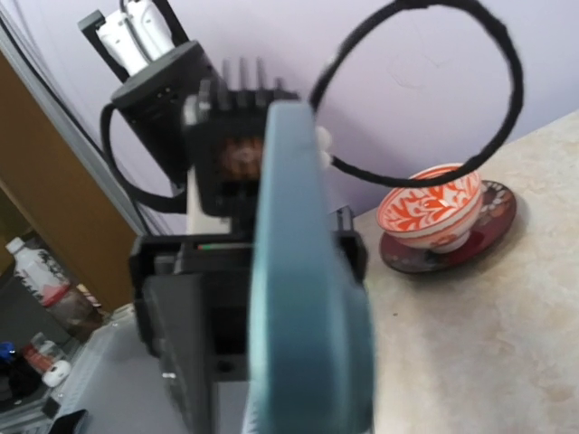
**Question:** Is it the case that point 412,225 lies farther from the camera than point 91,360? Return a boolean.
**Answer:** False

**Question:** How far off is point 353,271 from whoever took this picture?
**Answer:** Maybe 19.5 centimetres.

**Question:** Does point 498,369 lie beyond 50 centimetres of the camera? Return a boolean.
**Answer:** False

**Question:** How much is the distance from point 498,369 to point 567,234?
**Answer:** Around 15.8 centimetres.

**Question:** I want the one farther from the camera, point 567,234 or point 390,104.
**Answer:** That's point 390,104.

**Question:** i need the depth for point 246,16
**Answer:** About 58.3 centimetres from the camera.

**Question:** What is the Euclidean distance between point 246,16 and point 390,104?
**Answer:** Around 23.0 centimetres, point to point.

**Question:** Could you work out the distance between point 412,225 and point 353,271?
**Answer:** 32.0 centimetres or so.

